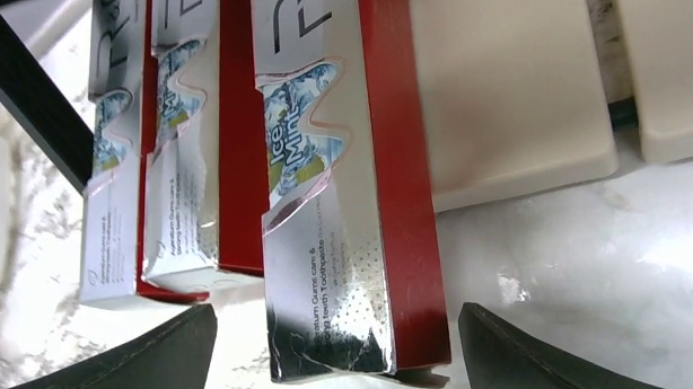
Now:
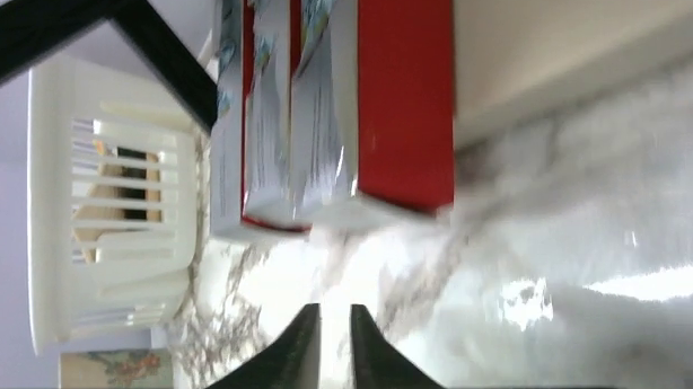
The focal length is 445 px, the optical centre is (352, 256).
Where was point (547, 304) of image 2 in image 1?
hidden
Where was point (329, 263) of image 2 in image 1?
hidden
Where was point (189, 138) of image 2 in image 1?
[1, 141]
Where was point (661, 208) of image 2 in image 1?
[529, 251]
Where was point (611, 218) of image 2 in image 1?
[492, 257]
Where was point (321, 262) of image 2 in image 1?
hidden
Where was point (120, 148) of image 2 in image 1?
out of view
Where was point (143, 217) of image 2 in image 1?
out of view
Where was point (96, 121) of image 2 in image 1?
out of view
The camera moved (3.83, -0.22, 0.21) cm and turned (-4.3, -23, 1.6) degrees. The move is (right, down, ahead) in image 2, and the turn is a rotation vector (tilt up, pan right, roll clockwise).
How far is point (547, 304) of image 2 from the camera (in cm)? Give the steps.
Same point in image 1: hidden, so can't triangulate
Depth by eye ≈ 15.3 cm
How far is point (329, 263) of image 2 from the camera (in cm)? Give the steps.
Same point in image 1: hidden, so can't triangulate
Depth by eye ≈ 27.6 cm
